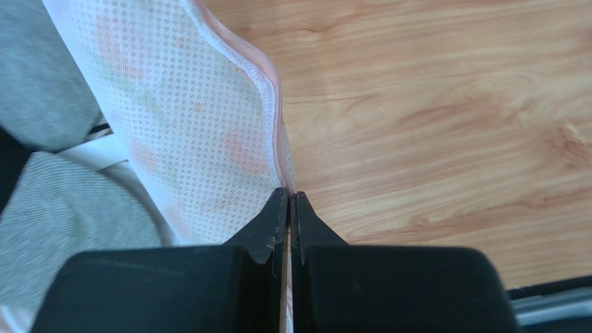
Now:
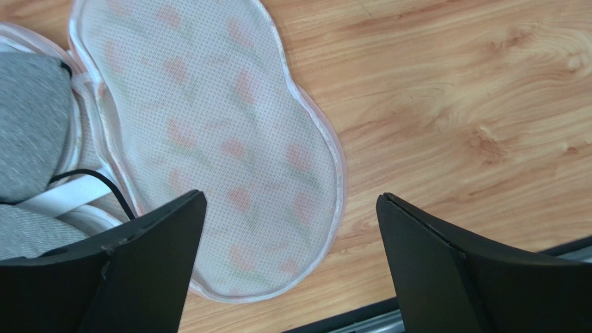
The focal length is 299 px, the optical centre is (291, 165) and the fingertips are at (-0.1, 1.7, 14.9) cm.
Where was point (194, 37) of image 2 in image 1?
out of view
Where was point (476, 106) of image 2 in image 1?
[566, 101]
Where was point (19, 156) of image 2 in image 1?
[62, 98]
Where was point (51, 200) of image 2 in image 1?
[92, 152]
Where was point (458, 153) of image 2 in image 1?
[537, 152]
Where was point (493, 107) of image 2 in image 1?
[585, 104]
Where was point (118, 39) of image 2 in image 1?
out of view
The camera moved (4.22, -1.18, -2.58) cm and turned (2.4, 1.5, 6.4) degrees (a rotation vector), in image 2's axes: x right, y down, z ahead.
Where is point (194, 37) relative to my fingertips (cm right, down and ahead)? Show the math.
Same point in image 1: out of view, so can't triangulate
Depth by eye ≈ 25.4 cm
Right of the camera ≈ -8.4 cm
Down from the camera ≈ -11.0 cm
From the fingertips = (right, down, depth) - fingertips = (-8.4, -11.0, 25.4) - (-0.1, 1.7, 14.9) = (-8.3, -12.7, 10.5) cm
Between the fingers? no
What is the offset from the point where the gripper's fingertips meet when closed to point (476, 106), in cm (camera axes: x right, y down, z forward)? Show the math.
Same point in image 1: (566, 101)
Lens distortion: small
Without the rotation = (566, 101) rotated by (-2.4, -1.5, -6.4) degrees = (542, 87)
Parallax in x = 542 - 476 = 66 px
Pixels from centre = 542 - 291 = 251 px
Depth = (focal length * move right - pixels from centre * move ahead) / parallax = (299 * 4.22 - 251 * (-2.58)) / 66 = (1261.78 - (-647.58)) / 66 = 1909.36 / 66 = 28.9 cm
Right of the camera ≈ 18.0 cm
Down from the camera ≈ -5.8 cm
From the fingertips = (right, down, depth) - fingertips = (18.0, -5.8, 28.9) - (-0.1, 1.7, 14.9) = (18.1, -7.5, 14.0) cm
Between the fingers? no
